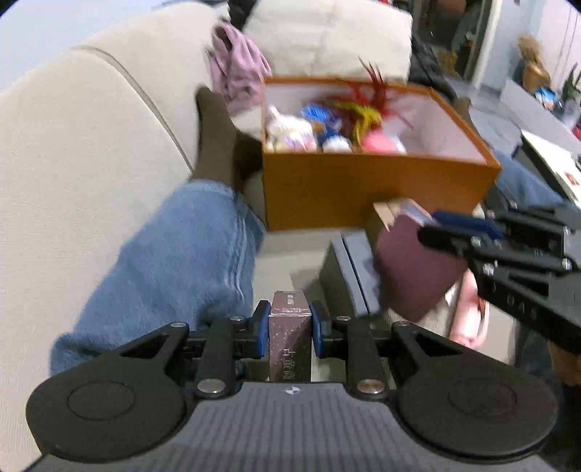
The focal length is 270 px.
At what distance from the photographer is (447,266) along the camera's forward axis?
17.0 centimetres

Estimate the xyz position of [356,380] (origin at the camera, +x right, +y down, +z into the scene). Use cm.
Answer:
(1.7, 3.5, 6.3)

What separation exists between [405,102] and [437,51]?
3322 mm

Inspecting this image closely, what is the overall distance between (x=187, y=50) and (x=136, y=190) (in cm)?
35.3

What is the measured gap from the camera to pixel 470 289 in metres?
0.268

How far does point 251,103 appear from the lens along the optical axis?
51.5 cm

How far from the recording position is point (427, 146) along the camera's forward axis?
42.5cm

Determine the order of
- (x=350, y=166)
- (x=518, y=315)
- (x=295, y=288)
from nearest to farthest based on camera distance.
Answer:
(x=518, y=315), (x=350, y=166), (x=295, y=288)

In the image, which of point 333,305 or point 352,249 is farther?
point 333,305

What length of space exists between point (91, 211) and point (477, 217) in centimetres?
32.5

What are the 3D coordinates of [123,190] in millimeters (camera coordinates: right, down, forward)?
(-185, -60, 254)

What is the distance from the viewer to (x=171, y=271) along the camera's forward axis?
0.177 m

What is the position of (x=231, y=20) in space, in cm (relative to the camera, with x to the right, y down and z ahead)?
(-18.7, -68.4, 60.3)

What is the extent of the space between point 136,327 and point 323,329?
10.4 cm

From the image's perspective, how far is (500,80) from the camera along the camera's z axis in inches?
71.70

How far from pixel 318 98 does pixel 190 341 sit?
16.00 inches

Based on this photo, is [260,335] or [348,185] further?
[348,185]

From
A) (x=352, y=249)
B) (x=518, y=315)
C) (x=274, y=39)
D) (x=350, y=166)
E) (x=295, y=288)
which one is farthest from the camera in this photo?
(x=274, y=39)

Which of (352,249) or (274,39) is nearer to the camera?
(352,249)

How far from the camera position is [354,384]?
62 mm

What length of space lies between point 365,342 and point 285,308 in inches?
2.09

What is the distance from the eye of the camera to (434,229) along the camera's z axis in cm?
16.1

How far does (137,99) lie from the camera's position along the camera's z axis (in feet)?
0.955
